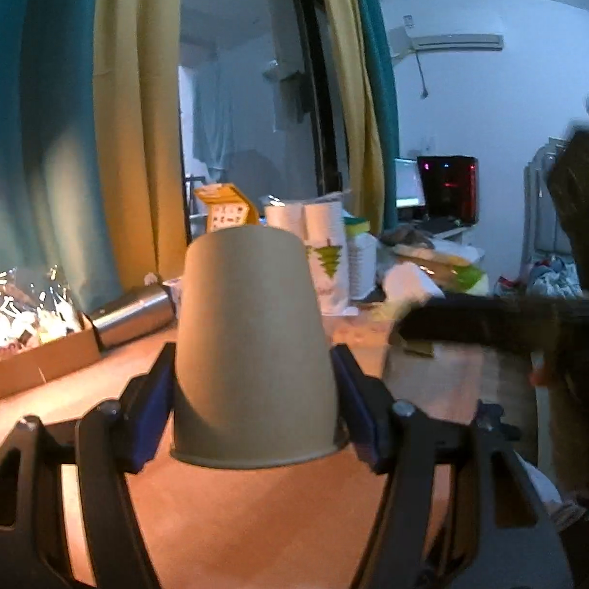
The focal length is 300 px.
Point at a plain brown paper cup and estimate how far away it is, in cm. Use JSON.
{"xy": [256, 350], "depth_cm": 8.7}
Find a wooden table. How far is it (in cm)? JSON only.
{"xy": [237, 520], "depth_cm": 18.7}
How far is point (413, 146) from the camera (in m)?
1.876
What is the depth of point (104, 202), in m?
0.465
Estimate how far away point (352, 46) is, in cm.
99.6
